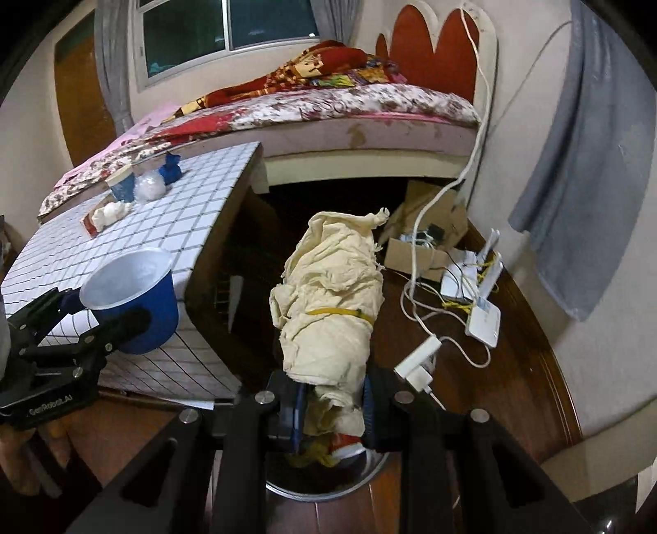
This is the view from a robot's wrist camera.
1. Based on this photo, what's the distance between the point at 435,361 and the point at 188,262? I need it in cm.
61.1 centimetres
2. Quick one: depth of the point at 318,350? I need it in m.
0.093 metres
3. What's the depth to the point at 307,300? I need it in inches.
4.4 inches
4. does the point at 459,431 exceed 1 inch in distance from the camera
yes
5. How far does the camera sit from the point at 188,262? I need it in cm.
24.0 centimetres
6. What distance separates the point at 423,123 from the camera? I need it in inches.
24.6 inches
